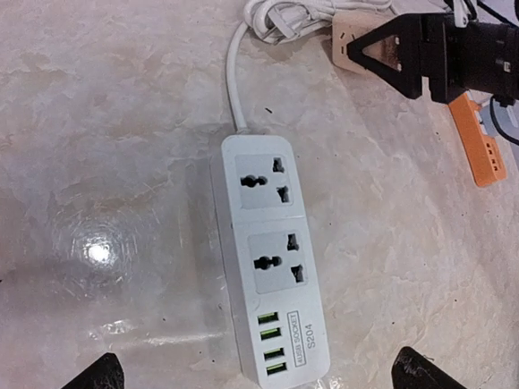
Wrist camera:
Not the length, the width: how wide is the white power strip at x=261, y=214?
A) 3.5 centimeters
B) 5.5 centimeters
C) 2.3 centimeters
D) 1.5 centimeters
B)
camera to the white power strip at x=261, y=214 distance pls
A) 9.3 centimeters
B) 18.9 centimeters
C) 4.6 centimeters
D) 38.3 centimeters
B)
